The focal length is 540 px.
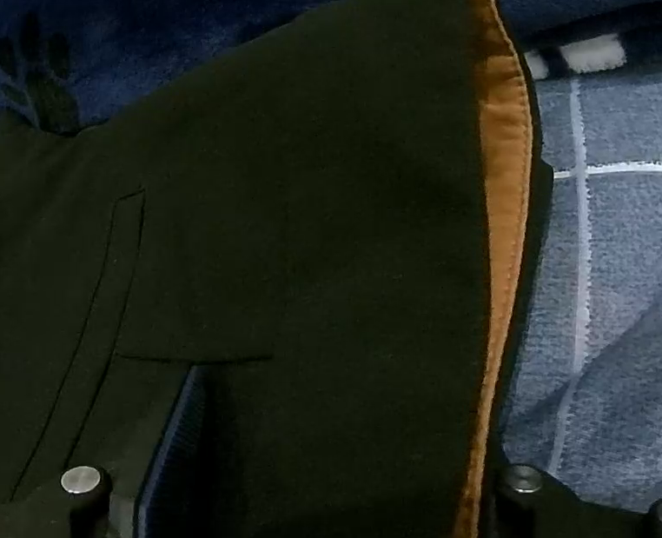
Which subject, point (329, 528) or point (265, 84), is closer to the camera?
point (329, 528)

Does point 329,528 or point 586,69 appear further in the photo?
point 586,69

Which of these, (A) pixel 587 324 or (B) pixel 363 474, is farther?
(A) pixel 587 324

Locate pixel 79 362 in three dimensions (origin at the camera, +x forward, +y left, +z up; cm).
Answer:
(14.8, 7.5, -2.9)

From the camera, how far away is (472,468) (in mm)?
75

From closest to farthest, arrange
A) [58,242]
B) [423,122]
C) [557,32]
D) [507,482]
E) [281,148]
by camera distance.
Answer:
[507,482] → [423,122] → [281,148] → [557,32] → [58,242]

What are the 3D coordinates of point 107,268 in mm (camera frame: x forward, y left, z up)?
(158, 70, 0)

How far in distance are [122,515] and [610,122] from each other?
6.11 inches

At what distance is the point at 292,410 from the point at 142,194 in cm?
9.4

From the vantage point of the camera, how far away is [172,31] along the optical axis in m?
0.18

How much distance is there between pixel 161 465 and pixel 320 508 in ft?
0.09

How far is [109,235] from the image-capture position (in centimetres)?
16.3

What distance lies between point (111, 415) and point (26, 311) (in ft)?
0.23

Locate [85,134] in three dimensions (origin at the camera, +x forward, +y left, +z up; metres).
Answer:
(0.208, 0.105, 0.057)

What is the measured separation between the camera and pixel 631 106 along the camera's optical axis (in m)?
0.14

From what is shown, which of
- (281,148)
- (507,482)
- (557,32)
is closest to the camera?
(507,482)

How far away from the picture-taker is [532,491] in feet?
0.25

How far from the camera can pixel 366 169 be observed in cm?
10.8

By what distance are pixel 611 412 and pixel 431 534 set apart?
53 mm

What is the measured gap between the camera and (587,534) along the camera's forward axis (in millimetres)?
64

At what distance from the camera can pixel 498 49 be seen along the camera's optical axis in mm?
102

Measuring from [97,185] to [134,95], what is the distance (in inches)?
2.05

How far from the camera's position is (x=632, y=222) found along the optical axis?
121 millimetres
